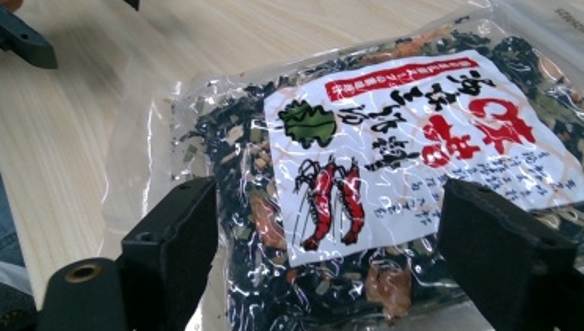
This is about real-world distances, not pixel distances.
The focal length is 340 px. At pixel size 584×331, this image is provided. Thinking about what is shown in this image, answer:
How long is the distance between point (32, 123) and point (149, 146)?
105 millimetres

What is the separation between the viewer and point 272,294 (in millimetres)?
126

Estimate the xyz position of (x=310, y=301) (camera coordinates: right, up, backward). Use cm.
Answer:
(0.7, -4.9, -12.2)

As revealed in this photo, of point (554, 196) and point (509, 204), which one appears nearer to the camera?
point (509, 204)

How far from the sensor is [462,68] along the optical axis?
0.173m

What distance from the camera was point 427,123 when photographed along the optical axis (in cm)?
15.5

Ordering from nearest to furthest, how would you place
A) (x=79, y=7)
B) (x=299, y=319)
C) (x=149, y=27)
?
(x=299, y=319)
(x=149, y=27)
(x=79, y=7)

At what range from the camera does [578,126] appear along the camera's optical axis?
0.476 feet

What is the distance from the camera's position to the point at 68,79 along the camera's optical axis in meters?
0.263

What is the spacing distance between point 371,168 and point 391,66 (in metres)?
0.068

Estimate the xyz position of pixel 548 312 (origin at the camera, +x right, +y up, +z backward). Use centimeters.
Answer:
(5.0, -2.9, -6.5)

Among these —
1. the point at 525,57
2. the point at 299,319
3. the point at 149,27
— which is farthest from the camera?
the point at 149,27

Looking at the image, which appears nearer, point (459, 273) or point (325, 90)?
point (459, 273)

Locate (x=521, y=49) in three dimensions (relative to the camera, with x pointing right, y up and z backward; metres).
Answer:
(0.121, 0.061, -0.178)

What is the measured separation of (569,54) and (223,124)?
0.195 metres

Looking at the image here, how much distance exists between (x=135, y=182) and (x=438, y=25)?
0.207 metres

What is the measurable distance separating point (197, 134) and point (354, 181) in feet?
0.335

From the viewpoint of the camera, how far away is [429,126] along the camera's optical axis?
154mm

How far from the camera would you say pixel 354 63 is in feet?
0.631

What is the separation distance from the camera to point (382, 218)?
13.4 cm

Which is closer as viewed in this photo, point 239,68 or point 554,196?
point 554,196

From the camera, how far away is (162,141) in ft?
0.664

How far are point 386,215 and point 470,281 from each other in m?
0.054
